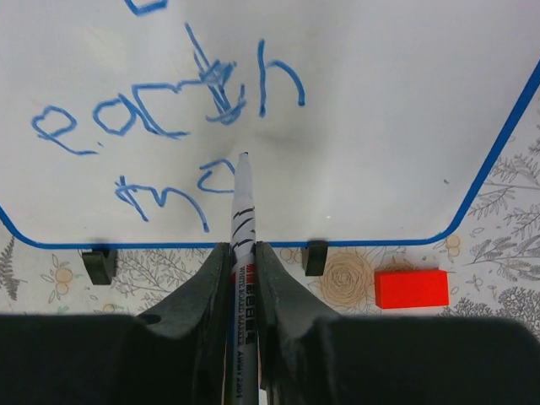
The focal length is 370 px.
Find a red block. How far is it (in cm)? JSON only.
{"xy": [411, 288], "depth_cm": 26.4}
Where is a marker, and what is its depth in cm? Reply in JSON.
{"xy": [242, 360], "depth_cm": 10.5}
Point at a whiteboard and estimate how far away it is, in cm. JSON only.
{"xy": [95, 103], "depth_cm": 17.8}
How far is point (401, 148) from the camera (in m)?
0.20
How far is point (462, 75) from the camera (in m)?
0.17
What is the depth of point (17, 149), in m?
0.20
